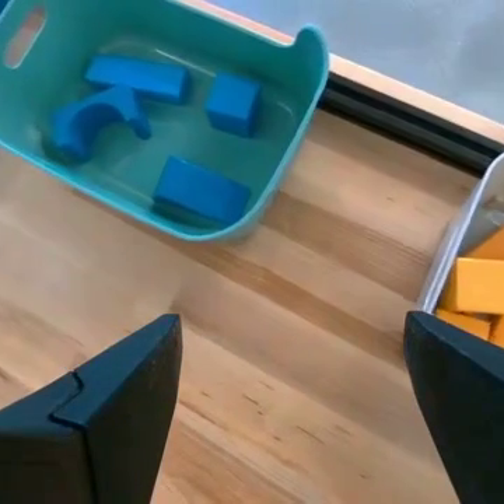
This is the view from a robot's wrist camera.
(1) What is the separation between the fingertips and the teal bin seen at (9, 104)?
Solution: 29.4 cm
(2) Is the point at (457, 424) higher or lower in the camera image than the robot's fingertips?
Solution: Lower
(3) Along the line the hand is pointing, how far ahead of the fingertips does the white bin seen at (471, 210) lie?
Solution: 13.1 cm
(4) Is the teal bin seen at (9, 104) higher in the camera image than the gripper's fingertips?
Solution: Yes
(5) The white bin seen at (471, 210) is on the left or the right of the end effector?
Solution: Right
